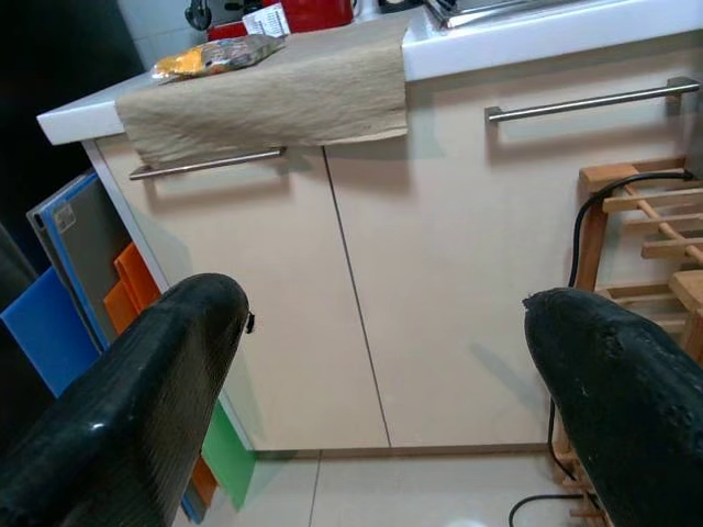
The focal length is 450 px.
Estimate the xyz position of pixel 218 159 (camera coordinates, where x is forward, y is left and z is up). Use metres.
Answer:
(0.539, 0.161, 0.119)

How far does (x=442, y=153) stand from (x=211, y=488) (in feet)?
2.684

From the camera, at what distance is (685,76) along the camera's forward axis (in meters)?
0.434

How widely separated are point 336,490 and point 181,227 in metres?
0.610

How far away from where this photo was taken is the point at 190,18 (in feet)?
2.635

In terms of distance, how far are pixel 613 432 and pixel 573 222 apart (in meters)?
0.521

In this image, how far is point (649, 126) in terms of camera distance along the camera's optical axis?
18.26 inches

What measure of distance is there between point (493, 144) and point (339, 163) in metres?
0.179

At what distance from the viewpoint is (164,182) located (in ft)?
1.884

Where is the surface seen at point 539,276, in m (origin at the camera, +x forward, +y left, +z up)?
(0.583, -0.251, -0.024)

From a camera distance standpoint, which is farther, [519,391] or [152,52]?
[152,52]

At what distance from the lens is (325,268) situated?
0.627 m

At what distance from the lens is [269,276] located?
2.110 feet

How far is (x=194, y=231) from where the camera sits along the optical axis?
61.2cm

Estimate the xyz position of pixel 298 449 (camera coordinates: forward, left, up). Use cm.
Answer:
(89.0, 10.4, -38.6)

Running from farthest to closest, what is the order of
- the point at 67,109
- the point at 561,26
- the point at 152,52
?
the point at 152,52, the point at 67,109, the point at 561,26

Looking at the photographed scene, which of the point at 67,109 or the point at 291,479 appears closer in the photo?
the point at 67,109

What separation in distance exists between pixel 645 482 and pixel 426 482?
0.903 meters

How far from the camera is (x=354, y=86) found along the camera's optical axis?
18.06 inches

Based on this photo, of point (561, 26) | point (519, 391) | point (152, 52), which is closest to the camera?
point (561, 26)

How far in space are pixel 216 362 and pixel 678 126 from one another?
0.547 metres

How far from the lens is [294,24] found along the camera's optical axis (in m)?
0.757

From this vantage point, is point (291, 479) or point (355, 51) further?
point (291, 479)
